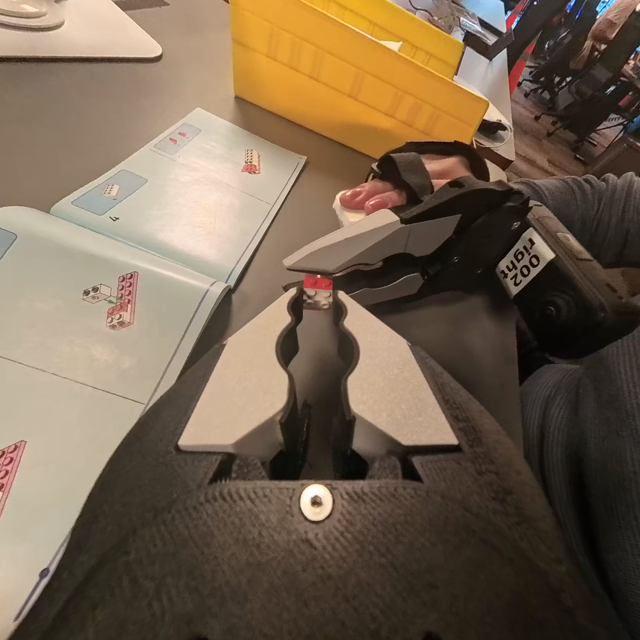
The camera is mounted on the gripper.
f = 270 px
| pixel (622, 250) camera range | 0.291 metres. |
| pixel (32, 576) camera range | 0.106 metres. |
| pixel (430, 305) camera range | 0.256 metres. |
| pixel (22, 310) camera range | 0.139 metres. |
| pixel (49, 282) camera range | 0.144 metres. |
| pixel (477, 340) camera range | 0.254 metres. |
